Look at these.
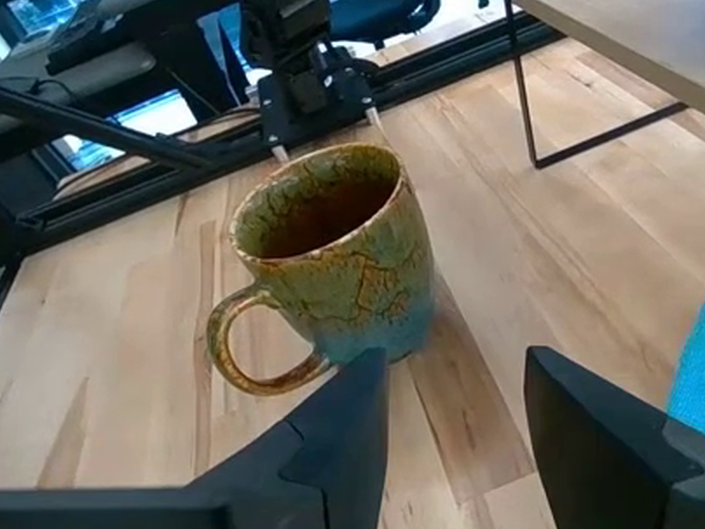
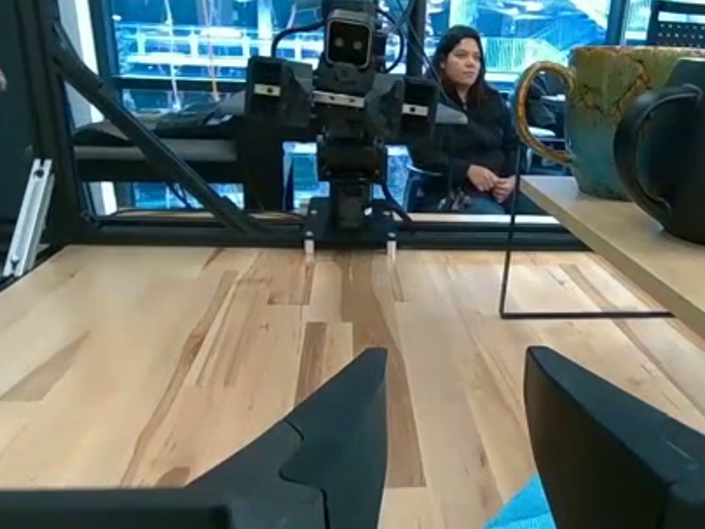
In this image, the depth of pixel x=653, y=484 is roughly 57 millimetres.
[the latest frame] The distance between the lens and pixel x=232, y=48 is 3529 millimetres.
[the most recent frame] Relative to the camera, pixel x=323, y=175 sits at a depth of 741 millimetres.
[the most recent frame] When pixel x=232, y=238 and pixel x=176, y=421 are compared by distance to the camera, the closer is pixel x=176, y=421.
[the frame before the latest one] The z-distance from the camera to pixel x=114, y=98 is 933 millimetres.
